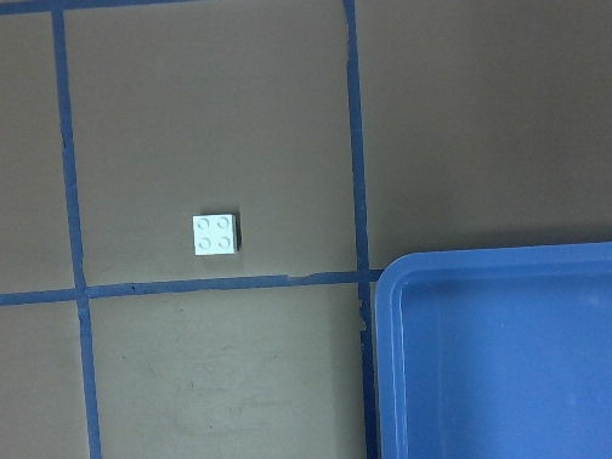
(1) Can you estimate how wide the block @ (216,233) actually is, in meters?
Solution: 0.039 m
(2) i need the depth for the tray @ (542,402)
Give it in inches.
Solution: 19.0 in
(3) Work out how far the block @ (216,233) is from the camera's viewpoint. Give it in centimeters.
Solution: 47.5 cm
